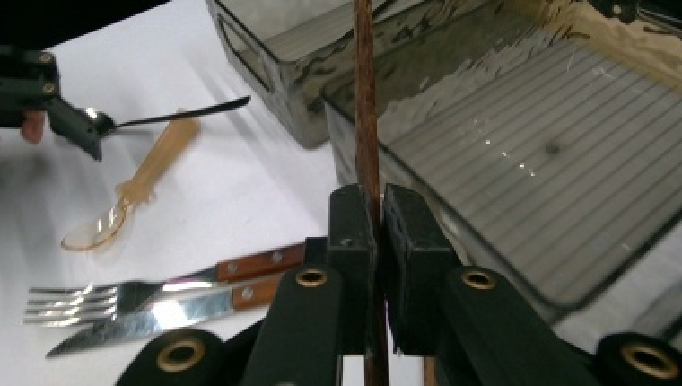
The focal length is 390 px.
Of point (x=655, y=356) and the thin brown wooden chopstick at pixel (x=365, y=79), the more distant from the viewpoint is the thin brown wooden chopstick at pixel (x=365, y=79).
The camera is separated from point (x=311, y=277) by 69 millimeters.
The distance from the camera to point (x=182, y=78) is 355 millimeters.
Out of point (x=587, y=29) and point (x=593, y=130), closest to the camera is point (x=593, y=130).
The picture puts point (x=262, y=131) at a depth of 304 millimeters.
Point (x=657, y=49) is at a depth of 290 millimeters.
Straight-line distance, point (x=182, y=78) to the thin brown wooden chopstick at pixel (x=365, y=79): 297 millimeters.
As the crow flies, point (x=655, y=356) to point (x=657, y=49) is 329 millimeters.
